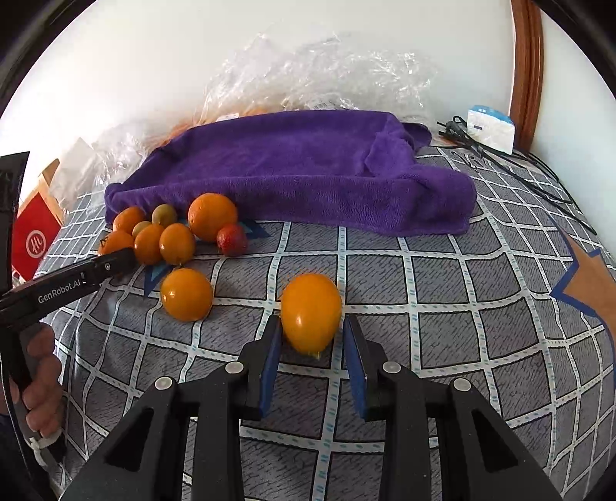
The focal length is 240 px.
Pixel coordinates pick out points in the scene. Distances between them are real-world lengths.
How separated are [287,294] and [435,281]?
0.300 feet

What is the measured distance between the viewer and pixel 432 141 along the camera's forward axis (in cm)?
28.1

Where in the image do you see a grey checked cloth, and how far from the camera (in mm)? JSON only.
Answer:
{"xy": [443, 293], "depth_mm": 128}

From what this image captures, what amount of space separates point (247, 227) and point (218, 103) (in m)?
0.353

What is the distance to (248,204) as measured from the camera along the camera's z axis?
18.0cm

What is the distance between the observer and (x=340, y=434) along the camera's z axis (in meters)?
0.086

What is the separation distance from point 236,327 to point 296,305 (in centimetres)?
4.7

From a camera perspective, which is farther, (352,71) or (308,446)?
(352,71)

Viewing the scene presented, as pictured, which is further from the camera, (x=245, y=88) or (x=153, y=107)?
(x=153, y=107)

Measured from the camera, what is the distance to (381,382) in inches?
2.78

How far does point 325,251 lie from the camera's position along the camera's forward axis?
0.526 feet

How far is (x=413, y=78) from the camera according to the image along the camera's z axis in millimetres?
280

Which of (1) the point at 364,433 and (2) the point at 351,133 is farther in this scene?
(2) the point at 351,133

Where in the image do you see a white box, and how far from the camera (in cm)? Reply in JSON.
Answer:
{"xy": [491, 129], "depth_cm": 25.9}

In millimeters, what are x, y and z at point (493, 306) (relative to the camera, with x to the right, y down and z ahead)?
(114, 27, 116)

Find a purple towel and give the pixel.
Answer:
(293,170)

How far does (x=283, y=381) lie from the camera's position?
4.16 inches

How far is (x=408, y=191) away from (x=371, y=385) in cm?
12.6

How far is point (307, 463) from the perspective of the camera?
77 millimetres

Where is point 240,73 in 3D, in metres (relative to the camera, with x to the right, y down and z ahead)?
(-0.136, -0.357, 0.327)
